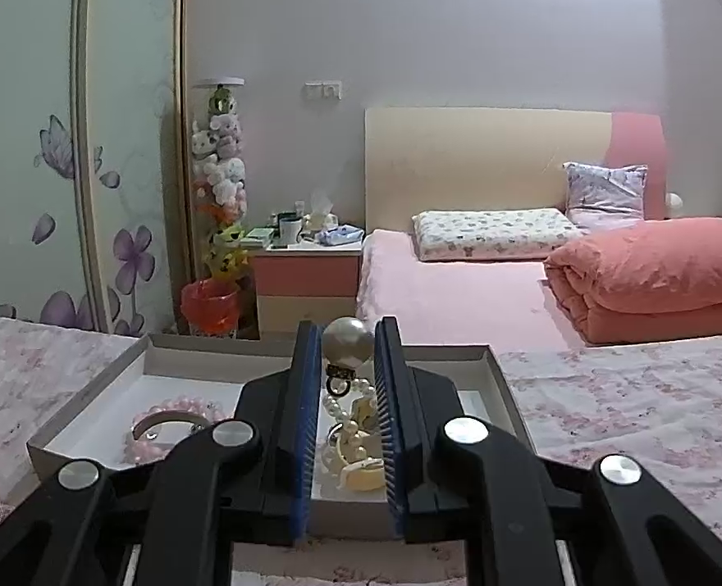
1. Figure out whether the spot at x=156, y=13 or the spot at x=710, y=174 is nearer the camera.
the spot at x=156, y=13
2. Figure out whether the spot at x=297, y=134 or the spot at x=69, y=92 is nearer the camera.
the spot at x=69, y=92
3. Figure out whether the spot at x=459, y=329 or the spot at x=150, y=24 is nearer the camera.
the spot at x=459, y=329
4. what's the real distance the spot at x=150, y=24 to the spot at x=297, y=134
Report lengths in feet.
2.8 feet
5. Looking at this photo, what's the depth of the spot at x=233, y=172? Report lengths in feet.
6.9 feet
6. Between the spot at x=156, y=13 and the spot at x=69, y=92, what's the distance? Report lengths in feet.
2.4 feet
